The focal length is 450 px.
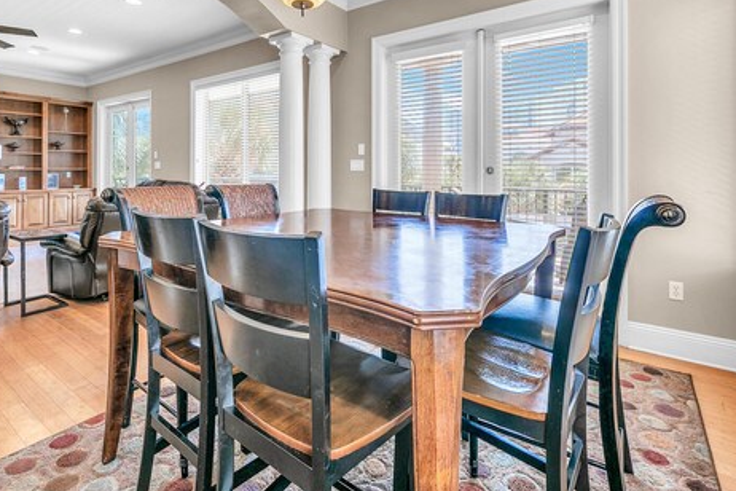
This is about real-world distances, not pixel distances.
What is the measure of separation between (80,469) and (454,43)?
3.49m

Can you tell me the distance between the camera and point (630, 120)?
2.85 metres

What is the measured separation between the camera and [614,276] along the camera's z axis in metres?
1.31

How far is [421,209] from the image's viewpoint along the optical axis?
253cm

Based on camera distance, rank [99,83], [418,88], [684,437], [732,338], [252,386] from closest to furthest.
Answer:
[252,386] → [684,437] → [732,338] → [418,88] → [99,83]

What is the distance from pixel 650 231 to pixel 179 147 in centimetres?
517

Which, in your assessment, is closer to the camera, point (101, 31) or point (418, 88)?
point (418, 88)

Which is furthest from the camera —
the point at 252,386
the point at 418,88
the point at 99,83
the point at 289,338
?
the point at 99,83

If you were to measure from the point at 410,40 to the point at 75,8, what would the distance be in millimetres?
3403

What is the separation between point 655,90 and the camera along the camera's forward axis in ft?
9.13

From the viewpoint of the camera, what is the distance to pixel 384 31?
3809 mm

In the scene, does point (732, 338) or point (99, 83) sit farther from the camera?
point (99, 83)

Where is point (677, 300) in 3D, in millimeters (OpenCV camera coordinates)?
(1811, 316, 2837)

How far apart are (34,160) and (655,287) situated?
341 inches

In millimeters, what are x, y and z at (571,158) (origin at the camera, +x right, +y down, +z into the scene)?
(1355, -592, 3150)

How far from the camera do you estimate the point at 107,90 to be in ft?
22.3

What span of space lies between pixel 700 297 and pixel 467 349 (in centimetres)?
220

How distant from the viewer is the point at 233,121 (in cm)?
521

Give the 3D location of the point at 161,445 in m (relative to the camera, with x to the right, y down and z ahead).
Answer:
(-0.74, 0.71, 1.60)

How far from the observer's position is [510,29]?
3285 millimetres

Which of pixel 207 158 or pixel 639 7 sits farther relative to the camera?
pixel 207 158

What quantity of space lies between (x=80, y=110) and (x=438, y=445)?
878 cm

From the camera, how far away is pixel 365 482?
161 cm
